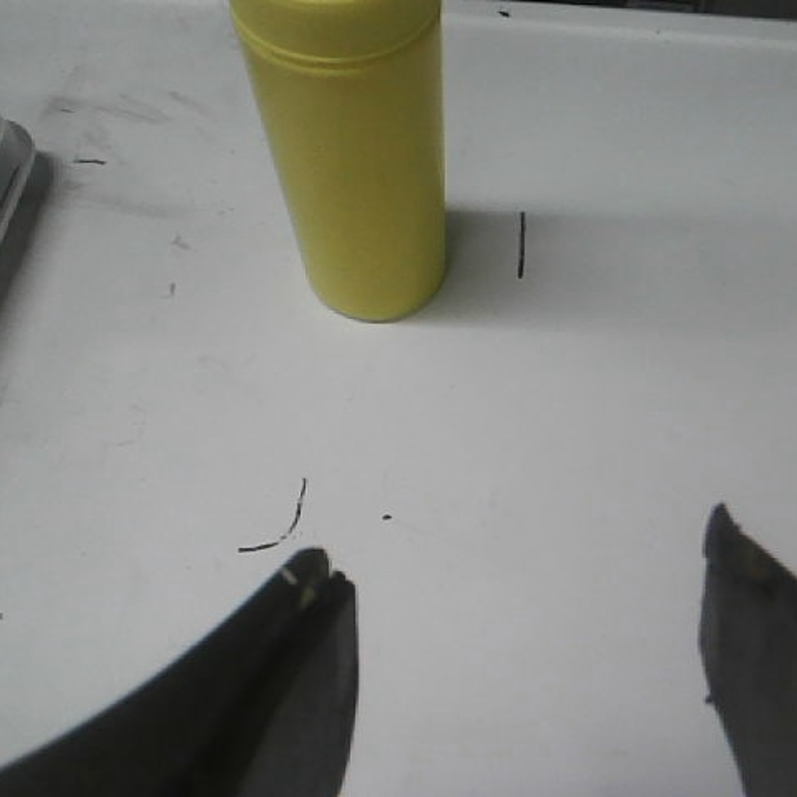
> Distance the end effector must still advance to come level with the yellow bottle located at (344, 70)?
15.2 centimeters
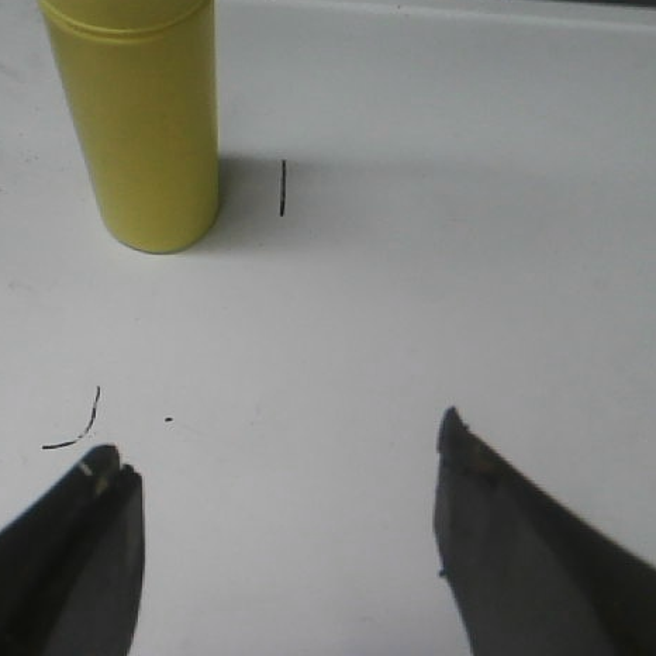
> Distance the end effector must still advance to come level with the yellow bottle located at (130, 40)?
15.1 centimeters
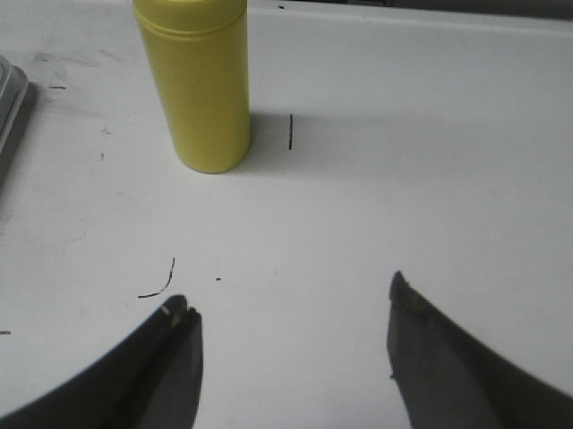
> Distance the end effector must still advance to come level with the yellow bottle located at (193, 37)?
15.2 centimeters
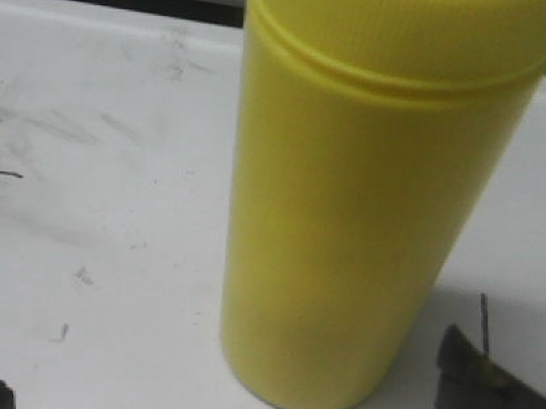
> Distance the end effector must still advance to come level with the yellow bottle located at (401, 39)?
1.6 centimeters
